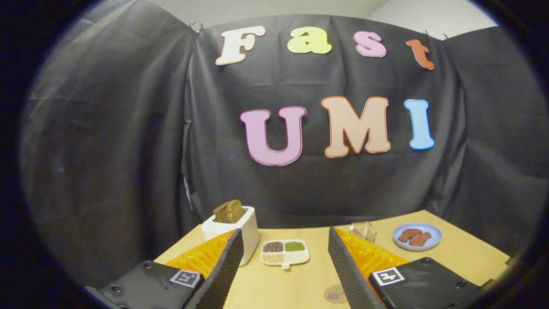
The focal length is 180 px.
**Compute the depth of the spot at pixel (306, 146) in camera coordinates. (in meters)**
Roughly 0.801 meters

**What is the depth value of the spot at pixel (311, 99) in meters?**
Roughly 0.794 meters

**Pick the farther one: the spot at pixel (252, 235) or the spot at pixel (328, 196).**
The spot at pixel (328, 196)

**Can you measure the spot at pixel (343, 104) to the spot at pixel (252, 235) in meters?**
Roughly 0.726 meters

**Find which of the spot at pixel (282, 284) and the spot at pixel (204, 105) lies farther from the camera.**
The spot at pixel (204, 105)

